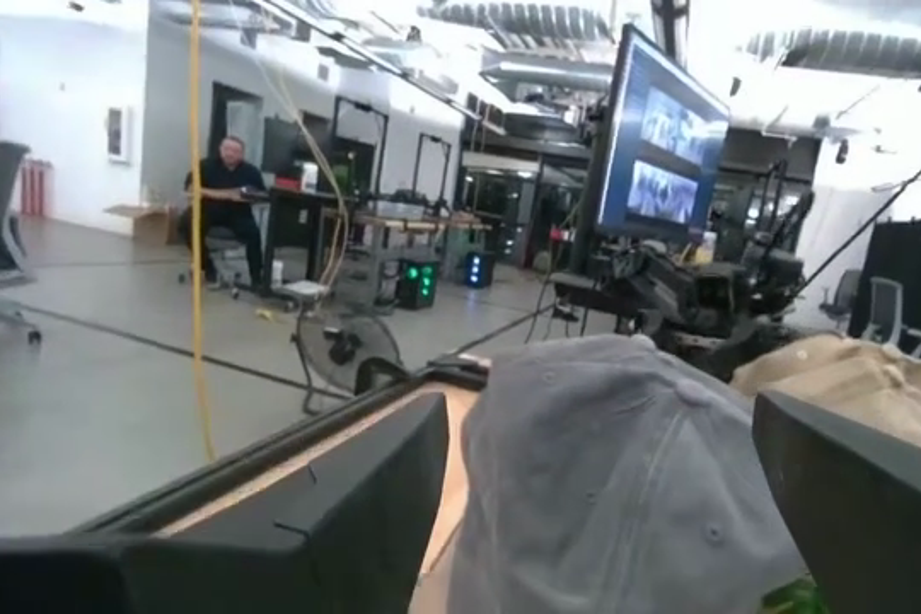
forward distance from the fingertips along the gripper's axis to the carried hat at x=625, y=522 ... 0.087 m.
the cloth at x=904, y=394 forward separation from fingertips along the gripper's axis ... 0.240 m.
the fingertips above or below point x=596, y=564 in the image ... Above.
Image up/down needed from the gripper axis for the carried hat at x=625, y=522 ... Down.
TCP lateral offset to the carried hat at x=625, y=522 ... 0.023 m right.
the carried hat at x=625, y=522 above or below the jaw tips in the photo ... Below.
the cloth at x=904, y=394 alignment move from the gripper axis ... 0.238 m right, 0.126 m down.
